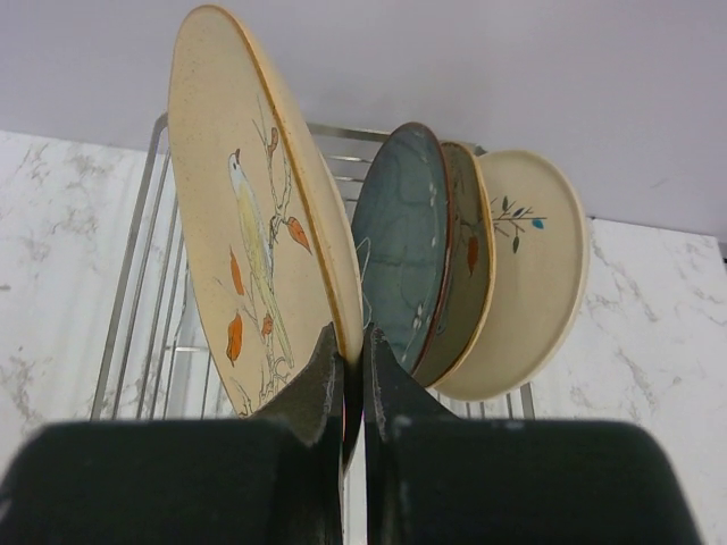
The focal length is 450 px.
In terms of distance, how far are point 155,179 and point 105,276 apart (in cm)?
11.7

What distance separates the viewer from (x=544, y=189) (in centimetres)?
32.4

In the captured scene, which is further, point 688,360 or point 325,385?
point 688,360

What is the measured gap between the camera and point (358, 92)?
39.4 cm

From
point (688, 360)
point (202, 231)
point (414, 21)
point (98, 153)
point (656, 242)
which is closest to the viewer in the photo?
point (202, 231)

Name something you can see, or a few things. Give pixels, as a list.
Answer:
- silver wire dish rack [147, 228]

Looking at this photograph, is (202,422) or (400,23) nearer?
(202,422)

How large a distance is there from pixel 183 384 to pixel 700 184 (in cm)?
58.5

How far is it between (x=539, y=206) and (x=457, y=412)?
221mm

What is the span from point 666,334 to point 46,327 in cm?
65.5

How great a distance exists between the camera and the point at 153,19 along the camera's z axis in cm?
33.5

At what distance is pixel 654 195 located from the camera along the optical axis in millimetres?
517

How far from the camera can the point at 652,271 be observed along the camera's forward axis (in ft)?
1.801

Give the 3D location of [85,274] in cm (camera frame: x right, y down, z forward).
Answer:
(-26.4, 0.1, 42.2)

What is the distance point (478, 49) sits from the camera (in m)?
0.347

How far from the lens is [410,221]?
315 millimetres

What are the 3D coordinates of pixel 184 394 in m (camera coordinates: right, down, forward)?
(-0.159, 0.109, 0.397)

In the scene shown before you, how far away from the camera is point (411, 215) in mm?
314
